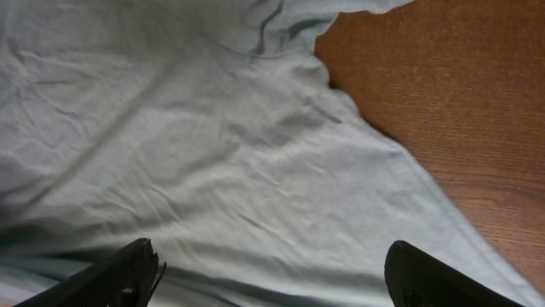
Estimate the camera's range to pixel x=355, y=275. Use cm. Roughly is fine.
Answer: Maybe 23 centimeters.
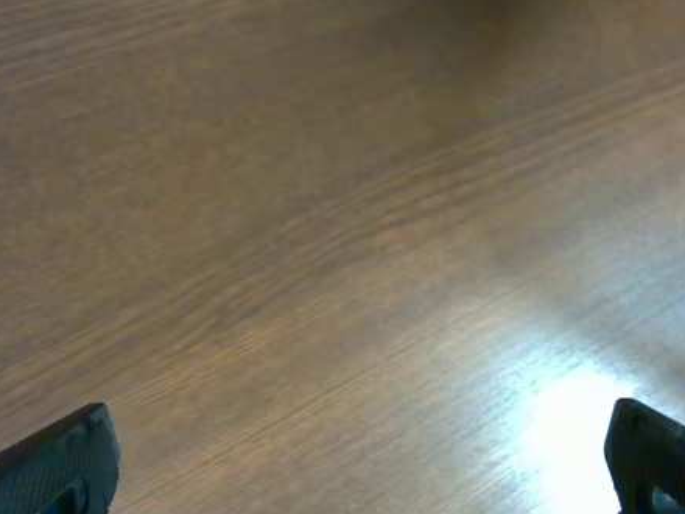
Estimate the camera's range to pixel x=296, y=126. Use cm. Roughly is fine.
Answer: Maybe 32 centimeters.
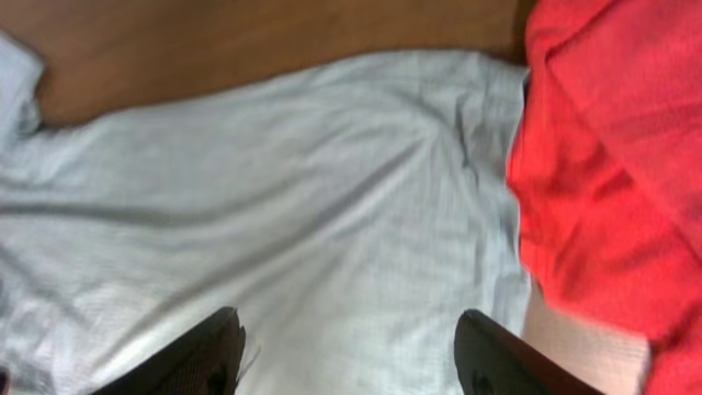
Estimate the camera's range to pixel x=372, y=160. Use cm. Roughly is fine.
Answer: Maybe 25 centimeters.
